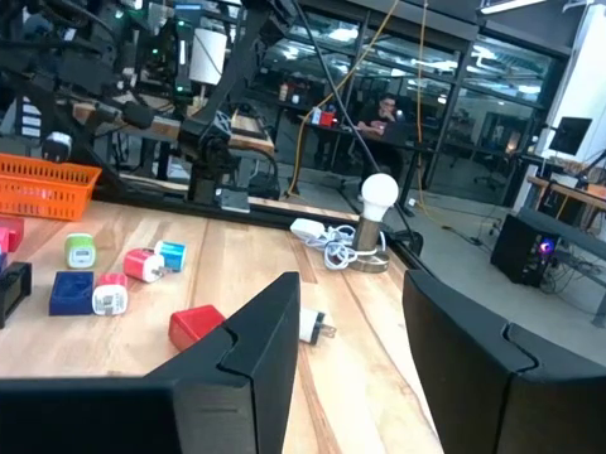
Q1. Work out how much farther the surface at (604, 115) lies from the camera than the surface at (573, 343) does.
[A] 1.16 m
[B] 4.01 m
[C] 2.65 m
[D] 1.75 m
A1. [D]

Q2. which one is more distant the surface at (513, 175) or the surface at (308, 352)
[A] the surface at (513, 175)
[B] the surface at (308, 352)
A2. [A]

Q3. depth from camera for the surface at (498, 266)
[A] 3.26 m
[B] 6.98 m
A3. [A]

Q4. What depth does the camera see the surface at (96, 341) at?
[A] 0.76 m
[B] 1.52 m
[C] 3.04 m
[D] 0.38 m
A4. [D]

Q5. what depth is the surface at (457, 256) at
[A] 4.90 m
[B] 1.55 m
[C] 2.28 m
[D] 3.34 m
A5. [D]

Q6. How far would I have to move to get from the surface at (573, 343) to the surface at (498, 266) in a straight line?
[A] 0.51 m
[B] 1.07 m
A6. [B]

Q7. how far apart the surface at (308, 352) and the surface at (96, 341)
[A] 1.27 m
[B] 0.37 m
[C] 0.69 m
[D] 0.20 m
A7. [D]

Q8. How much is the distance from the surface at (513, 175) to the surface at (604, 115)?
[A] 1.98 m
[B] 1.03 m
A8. [B]

